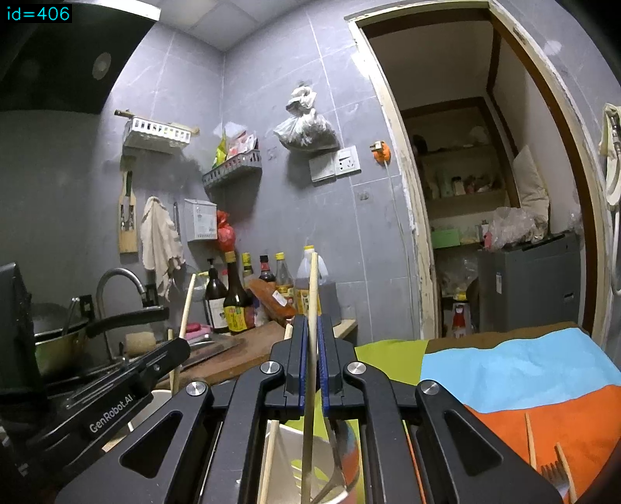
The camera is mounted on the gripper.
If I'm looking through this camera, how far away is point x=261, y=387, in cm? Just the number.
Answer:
7
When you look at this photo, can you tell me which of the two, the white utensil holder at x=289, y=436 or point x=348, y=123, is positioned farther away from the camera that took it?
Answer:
point x=348, y=123
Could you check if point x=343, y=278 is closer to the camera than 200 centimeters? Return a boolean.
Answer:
True
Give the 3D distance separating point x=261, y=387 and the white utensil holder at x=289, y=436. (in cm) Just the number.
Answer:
8
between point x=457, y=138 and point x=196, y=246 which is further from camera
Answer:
point x=457, y=138
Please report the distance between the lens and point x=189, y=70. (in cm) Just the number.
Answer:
82
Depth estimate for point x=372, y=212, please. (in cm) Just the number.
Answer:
69
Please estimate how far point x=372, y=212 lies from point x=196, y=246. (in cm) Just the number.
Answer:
66
